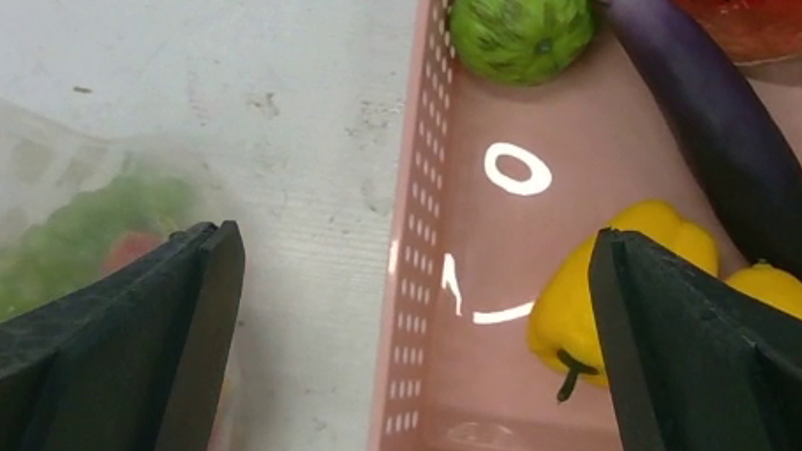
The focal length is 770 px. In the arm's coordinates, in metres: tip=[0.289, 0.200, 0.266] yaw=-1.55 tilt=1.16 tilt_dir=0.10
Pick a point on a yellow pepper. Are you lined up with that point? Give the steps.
Yellow pepper: pixel (561, 321)
Going straight down, the gripper lands at: (506, 316)
Offset right in the picture ≈ 0.029 m
Offset up in the picture ≈ -0.007 m
Picture right, in the arm's axes = (cos(yaw), sin(yaw)) = (cos(-1.55), sin(-1.55)) = (0.021, -1.000)
Picture up, in the arm's axes = (-sin(yaw), cos(yaw)) = (1.000, 0.021)
Move = offset right × picture right + offset up × picture up = 0.029 × (0.021, -1.000) + (-0.007) × (1.000, 0.021) = (-0.006, -0.029) m
Target = tip + move = (0.289, 0.200) + (-0.006, -0.029) = (0.283, 0.171) m
Distance to move = √((-0.006)² + (-0.029)²) = 0.030 m
Lined up (within 0.02 m)? 0.030 ≥ 0.02, so no
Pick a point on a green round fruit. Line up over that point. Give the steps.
Green round fruit: pixel (519, 13)
Going straight down, the gripper lands at: (506, 316)
Offset right in the picture ≈ 0.016 m
Offset up in the picture ≈ 0.138 m
Picture right, in the arm's axes = (cos(yaw), sin(yaw)) = (cos(-1.55), sin(-1.55)) = (0.021, -1.000)
Picture up, in the arm's axes = (-sin(yaw), cos(yaw)) = (1.000, 0.021)
Move = offset right × picture right + offset up × picture up = 0.016 × (0.021, -1.000) + 0.138 × (1.000, 0.021) = (0.138, -0.013) m
Target = tip + move = (0.289, 0.200) + (0.138, -0.013) = (0.427, 0.187) m
Distance to move = √(0.138² + (-0.013)²) = 0.139 m
Lined up already (within 0.02 m)? 0.139 ≥ 0.02, so no
